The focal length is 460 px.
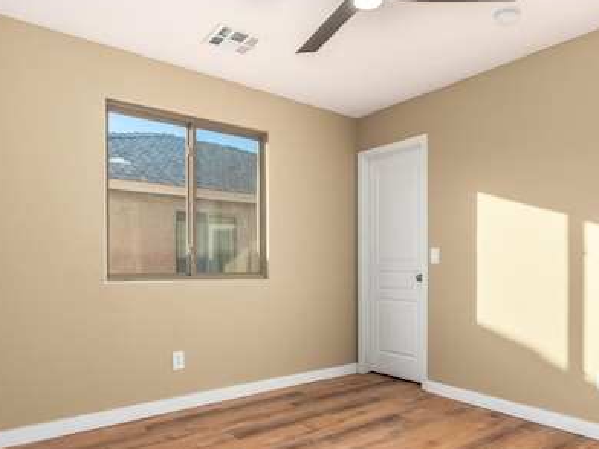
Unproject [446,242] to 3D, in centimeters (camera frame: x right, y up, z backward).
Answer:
(120, -15, -362)

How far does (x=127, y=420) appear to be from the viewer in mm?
3118

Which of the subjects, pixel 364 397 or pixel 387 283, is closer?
pixel 364 397

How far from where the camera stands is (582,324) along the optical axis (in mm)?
2665

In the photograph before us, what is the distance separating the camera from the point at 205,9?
279 centimetres

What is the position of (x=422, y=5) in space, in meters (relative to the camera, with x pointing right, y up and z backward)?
(0.69, 1.22, -2.60)

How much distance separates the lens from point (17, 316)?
284 cm

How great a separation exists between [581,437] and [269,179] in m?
2.95

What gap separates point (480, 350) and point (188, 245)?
236 cm

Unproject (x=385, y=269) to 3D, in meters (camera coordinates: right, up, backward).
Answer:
(0.83, -0.43, -4.27)

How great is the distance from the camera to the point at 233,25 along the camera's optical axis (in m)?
2.94

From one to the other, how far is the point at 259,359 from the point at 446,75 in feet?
8.88

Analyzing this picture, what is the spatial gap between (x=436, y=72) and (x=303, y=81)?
3.40ft

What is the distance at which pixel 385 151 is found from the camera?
4.29 meters

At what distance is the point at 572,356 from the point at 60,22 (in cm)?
377

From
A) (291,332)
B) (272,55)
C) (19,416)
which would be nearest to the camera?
(19,416)

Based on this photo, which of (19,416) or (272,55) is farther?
(272,55)

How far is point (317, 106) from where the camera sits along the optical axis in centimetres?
429

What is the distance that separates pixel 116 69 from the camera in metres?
3.30

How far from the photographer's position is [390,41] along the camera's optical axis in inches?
120

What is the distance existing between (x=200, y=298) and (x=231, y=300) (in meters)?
0.26

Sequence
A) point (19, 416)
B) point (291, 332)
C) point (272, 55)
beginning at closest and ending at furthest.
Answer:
point (19, 416) → point (272, 55) → point (291, 332)

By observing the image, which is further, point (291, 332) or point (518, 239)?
point (291, 332)
